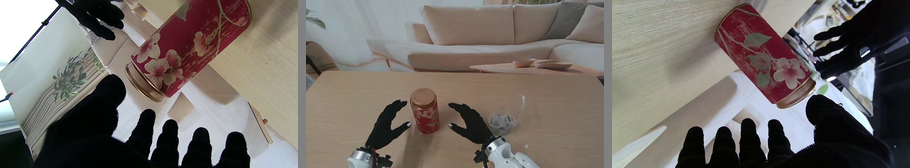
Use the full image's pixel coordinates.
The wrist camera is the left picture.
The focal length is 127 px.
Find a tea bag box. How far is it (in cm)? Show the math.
Location: (186, 44)
Endpoints: (168, 18), (208, 63)
Span in pixels = sqrt((208 - 168)^2 + (63 - 18)^2) = 60 px
Physical span: about 9.2 cm
Distance from the camera = focal length * physical span / span in pixels = 127 * 9.2 / 60 = 19.5 cm
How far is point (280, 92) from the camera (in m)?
0.235
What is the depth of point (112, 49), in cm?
76.0
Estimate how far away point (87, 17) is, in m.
0.222
